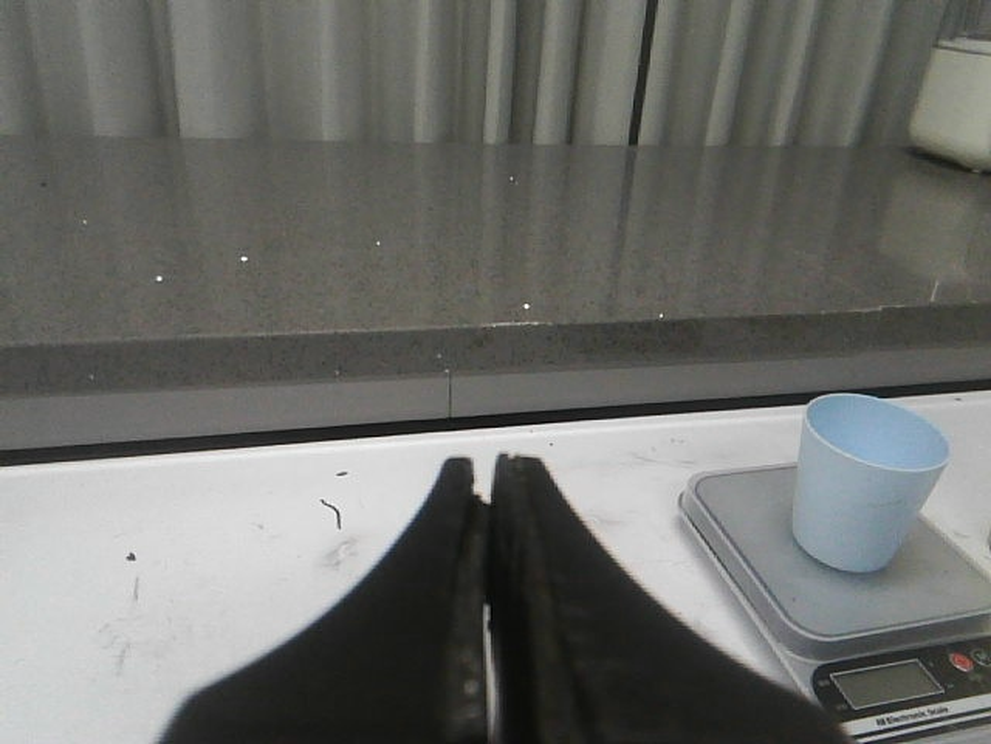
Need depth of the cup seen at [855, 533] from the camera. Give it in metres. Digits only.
0.427
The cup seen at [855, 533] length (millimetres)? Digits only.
102
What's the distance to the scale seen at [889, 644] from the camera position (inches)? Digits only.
16.3
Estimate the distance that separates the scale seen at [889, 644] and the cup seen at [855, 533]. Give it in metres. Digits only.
0.059
